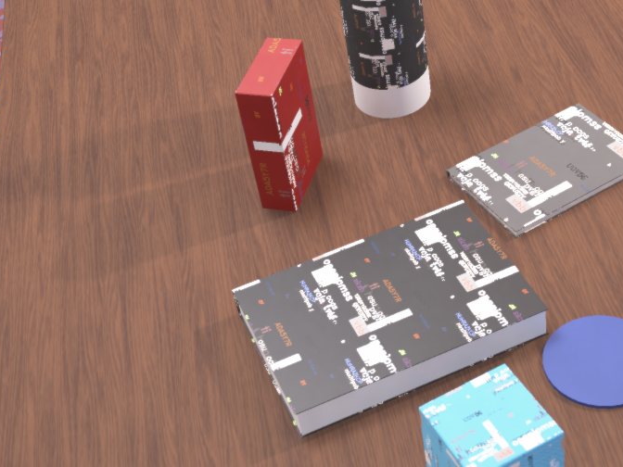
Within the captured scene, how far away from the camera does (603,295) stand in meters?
1.08

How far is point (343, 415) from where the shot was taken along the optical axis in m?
1.02

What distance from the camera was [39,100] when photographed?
1.44 meters

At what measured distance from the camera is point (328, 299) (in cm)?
108.0

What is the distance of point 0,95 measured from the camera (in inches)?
57.51

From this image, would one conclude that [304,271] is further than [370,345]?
Yes

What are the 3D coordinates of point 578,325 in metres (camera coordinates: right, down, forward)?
(0.242, 0.083, 1.052)

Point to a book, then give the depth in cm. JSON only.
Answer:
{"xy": [387, 316], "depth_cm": 105.4}

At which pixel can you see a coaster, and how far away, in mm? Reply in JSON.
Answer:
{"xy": [602, 361], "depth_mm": 1019}

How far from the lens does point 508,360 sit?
104.0 centimetres

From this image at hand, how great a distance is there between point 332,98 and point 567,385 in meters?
0.50

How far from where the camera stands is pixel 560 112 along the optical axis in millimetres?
1263

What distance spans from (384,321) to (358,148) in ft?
0.96

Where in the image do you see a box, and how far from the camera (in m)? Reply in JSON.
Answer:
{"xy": [280, 123], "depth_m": 1.150}

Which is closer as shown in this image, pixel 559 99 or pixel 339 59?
pixel 559 99

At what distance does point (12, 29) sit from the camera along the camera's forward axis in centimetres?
157.1

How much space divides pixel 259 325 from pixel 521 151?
0.35m

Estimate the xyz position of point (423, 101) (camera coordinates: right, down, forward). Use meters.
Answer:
(0.126, -0.149, 1.319)

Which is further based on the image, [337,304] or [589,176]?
[589,176]

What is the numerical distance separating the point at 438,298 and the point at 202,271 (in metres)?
0.26
